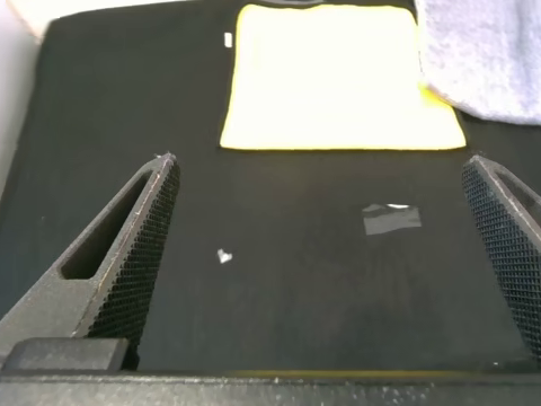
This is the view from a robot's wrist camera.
From the lens, pixel (x=257, y=258) is about 36.8 cm away.
Pixel (x=313, y=130) sits 44.9 cm from the camera.
Seen from the camera, pixel (x=438, y=111) lies further off than pixel (x=35, y=331) by about 38.4 cm.
Taking pixel (x=46, y=294) as the reference, pixel (x=103, y=184) is farther away by 35.6 cm.
Measured in 3D, the distance from pixel (x=438, y=111) to pixel (x=207, y=329) is 37.5 cm.
Pixel (x=207, y=329) sits 33.6 cm from the camera.
